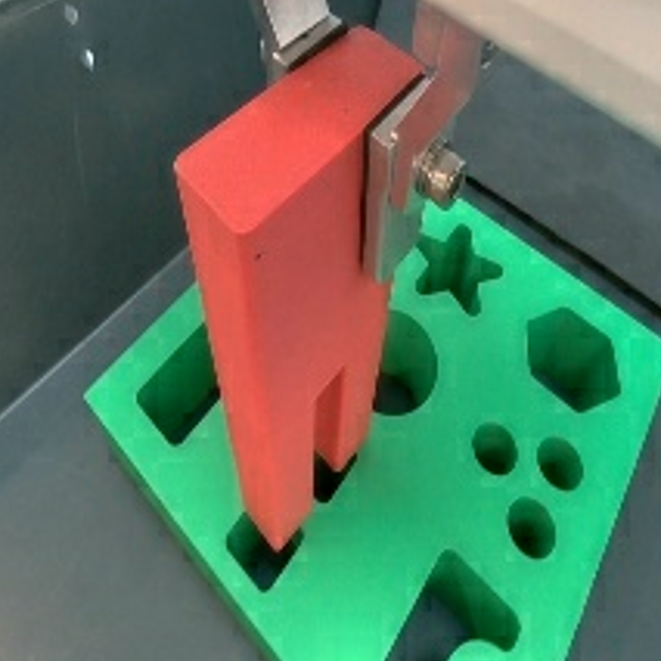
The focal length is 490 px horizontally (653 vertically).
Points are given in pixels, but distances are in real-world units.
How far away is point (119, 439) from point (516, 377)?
8.06 inches

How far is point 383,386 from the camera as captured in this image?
1.012ft

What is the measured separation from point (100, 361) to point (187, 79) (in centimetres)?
15.3

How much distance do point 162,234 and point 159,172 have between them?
0.034m

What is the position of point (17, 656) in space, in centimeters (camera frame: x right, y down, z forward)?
(-15.3, 11.9, 23.5)

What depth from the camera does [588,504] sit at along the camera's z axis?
0.228 meters

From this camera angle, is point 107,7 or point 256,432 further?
point 107,7

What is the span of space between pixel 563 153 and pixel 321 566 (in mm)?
293

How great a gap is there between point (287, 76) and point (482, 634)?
21.1cm

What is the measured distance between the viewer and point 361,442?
23.4cm

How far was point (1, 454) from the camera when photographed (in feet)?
0.923

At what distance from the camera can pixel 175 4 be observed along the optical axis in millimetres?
300

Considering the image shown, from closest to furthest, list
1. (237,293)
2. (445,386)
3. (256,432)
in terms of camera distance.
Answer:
(237,293), (256,432), (445,386)

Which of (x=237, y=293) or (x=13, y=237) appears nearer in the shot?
(x=237, y=293)

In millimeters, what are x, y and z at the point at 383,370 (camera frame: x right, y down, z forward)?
(34, 19, 311)

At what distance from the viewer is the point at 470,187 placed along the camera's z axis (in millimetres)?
402

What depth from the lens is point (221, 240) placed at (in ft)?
0.339

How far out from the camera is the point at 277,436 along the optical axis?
0.154m

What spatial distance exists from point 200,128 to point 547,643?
1.012ft

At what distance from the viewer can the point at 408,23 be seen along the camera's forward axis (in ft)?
1.329

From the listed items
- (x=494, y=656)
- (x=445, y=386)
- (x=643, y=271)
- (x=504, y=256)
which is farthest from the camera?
(x=643, y=271)

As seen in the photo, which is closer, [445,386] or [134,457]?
[134,457]

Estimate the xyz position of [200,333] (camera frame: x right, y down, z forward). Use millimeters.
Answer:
(-73, 1, 271)
